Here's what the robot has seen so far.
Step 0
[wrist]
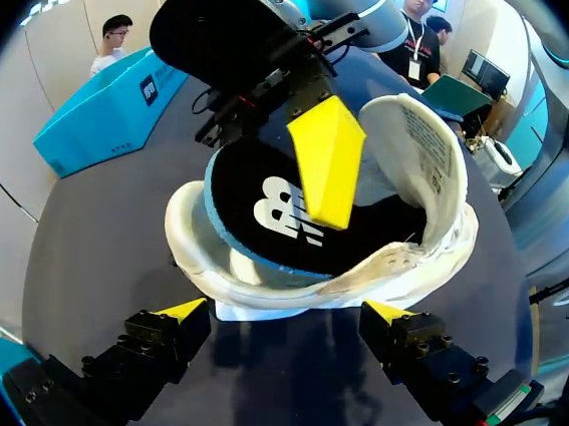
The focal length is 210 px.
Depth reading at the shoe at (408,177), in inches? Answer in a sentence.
The camera sees the shoe at (408,177) at a depth of 4.1 inches.
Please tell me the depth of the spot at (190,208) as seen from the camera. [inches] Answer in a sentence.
The camera is separated from the spot at (190,208) by 3.8 inches.
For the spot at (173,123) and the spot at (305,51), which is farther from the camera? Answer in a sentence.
Between the spot at (173,123) and the spot at (305,51), the more distant from the lens is the spot at (173,123).
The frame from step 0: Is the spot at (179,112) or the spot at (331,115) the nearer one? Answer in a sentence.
Between the spot at (179,112) and the spot at (331,115), the lens is nearest to the spot at (331,115).
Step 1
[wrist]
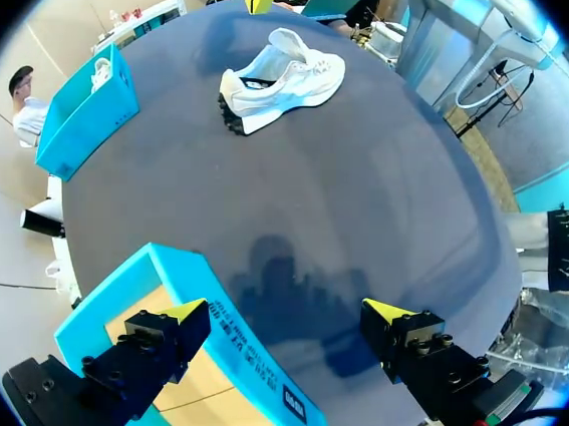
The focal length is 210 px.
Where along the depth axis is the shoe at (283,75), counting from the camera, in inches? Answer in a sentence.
The shoe at (283,75) is at a depth of 11.5 inches.
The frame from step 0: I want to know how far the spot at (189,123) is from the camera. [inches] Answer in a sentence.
From where the picture was taken, the spot at (189,123) is about 13.1 inches away.
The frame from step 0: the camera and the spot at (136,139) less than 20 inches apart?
Yep
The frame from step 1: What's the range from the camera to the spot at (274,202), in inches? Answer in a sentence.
The range from the camera to the spot at (274,202) is 13.4 inches.
